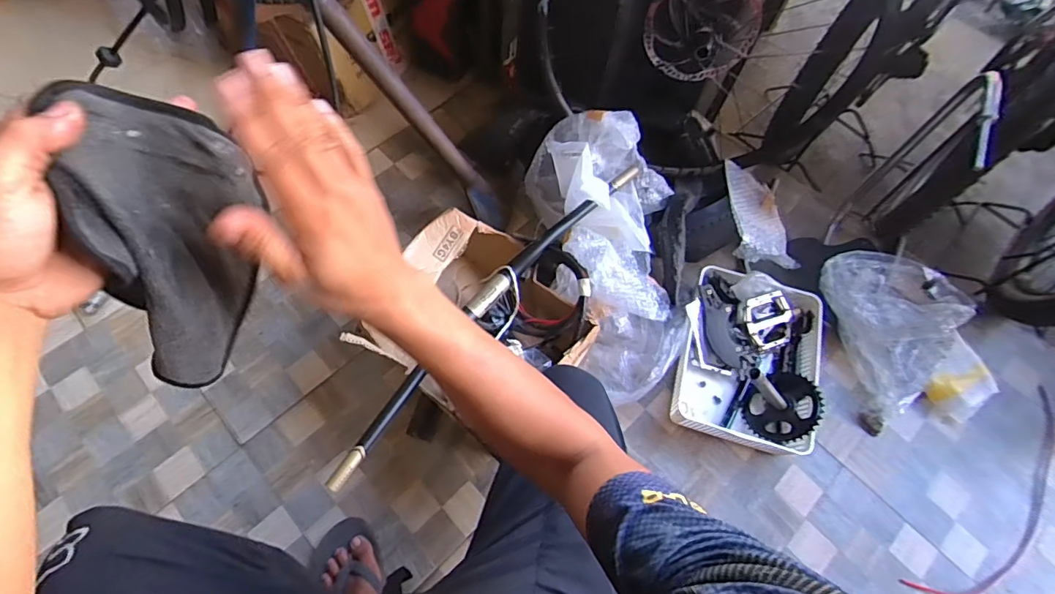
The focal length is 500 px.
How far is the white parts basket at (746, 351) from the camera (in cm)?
96.2
